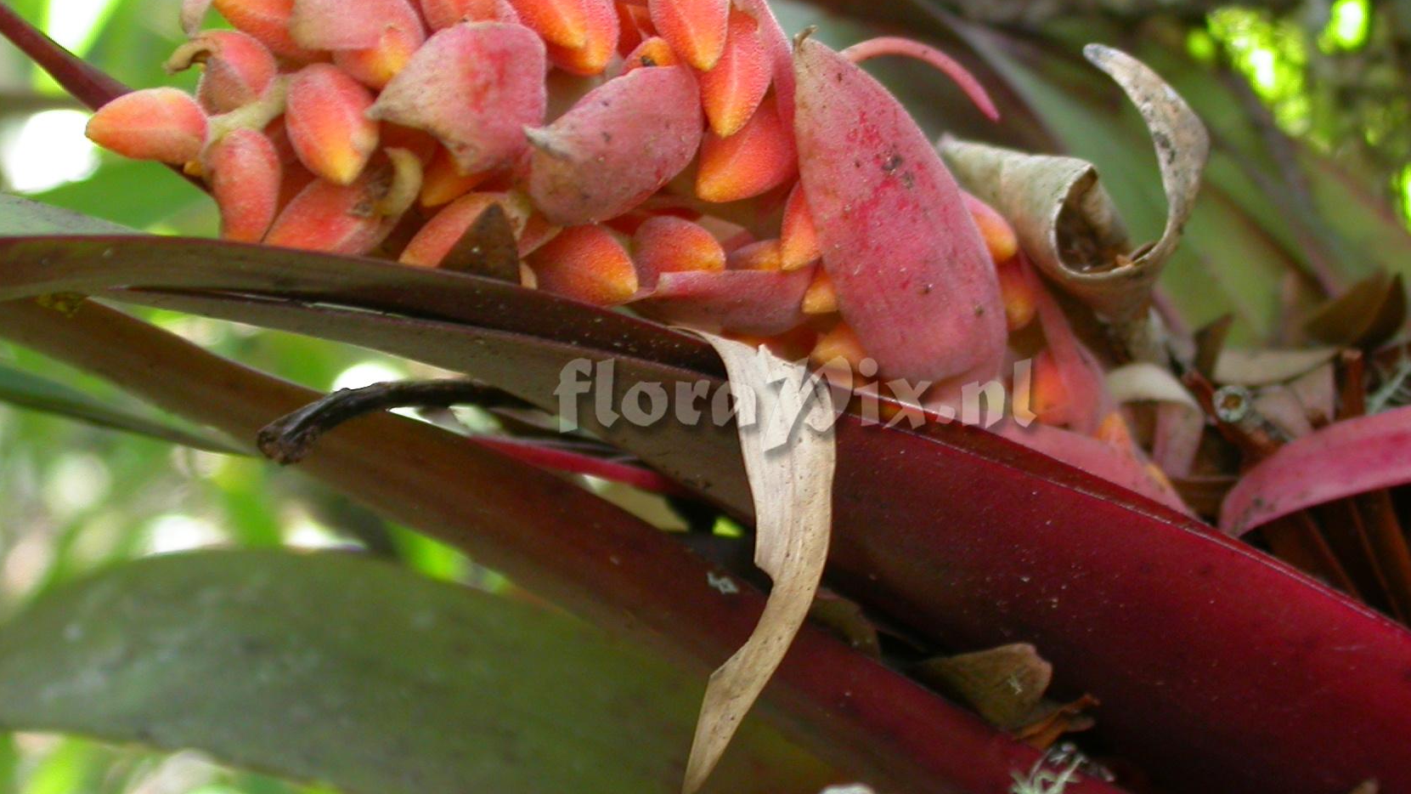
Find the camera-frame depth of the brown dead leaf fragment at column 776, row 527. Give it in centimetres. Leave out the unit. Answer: 25.9
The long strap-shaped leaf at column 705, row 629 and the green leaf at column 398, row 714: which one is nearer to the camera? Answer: long strap-shaped leaf
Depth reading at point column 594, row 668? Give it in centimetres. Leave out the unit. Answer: 36.9
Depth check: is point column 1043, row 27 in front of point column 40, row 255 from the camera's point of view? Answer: nope
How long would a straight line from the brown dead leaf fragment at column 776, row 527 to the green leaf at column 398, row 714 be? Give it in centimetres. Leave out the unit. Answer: 13.1
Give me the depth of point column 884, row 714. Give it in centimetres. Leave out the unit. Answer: 30.3
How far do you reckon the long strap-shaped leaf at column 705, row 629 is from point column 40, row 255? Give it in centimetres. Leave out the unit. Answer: 10.7
